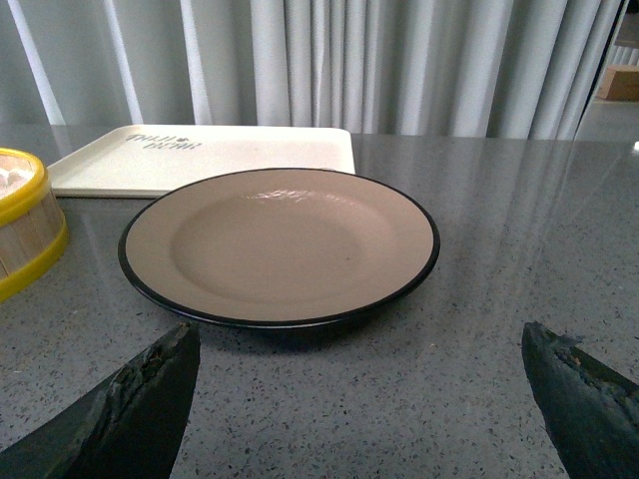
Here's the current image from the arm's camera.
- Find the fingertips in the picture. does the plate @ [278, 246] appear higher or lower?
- higher
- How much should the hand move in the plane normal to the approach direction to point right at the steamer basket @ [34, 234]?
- left: 23.2 cm, down: 7.7 cm
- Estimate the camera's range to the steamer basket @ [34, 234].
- 30.8 cm
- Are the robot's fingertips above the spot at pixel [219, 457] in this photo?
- yes
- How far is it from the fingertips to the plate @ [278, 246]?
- 22.8 cm
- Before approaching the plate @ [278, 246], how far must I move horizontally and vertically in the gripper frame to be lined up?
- left: 4.3 cm, down: 9.4 cm
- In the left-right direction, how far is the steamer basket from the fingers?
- left: 23.2 cm
